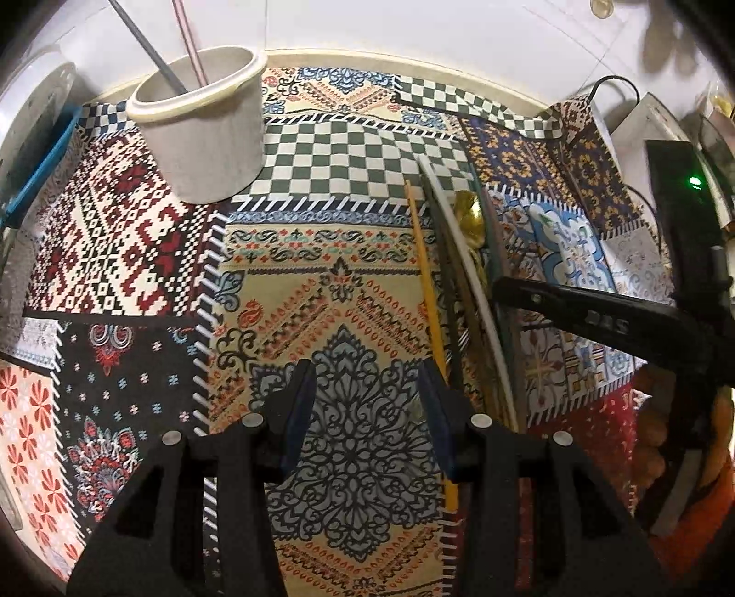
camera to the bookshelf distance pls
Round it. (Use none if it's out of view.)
none

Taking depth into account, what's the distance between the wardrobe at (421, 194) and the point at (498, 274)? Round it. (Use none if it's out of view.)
none

